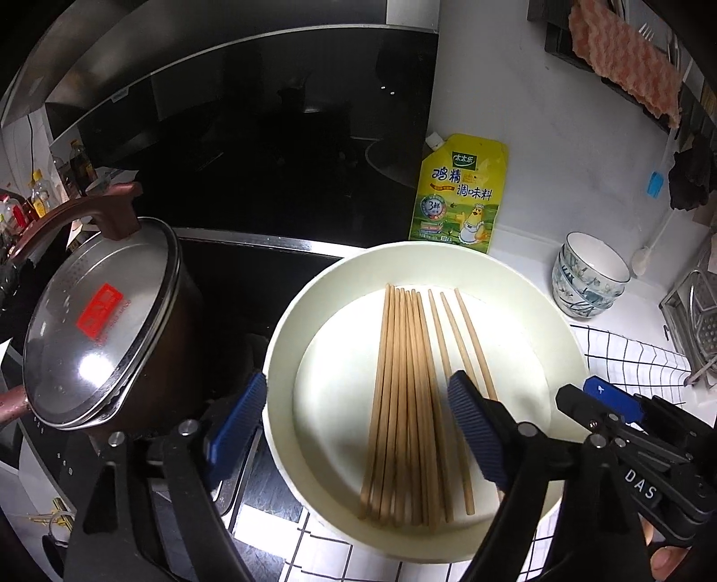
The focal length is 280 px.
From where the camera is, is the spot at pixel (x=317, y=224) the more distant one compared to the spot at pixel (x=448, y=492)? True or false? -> true
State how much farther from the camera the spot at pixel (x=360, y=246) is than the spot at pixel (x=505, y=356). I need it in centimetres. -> 10.3cm
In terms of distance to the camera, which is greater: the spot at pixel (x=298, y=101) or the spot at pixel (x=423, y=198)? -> the spot at pixel (x=423, y=198)
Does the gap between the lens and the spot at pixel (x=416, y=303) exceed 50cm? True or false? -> false
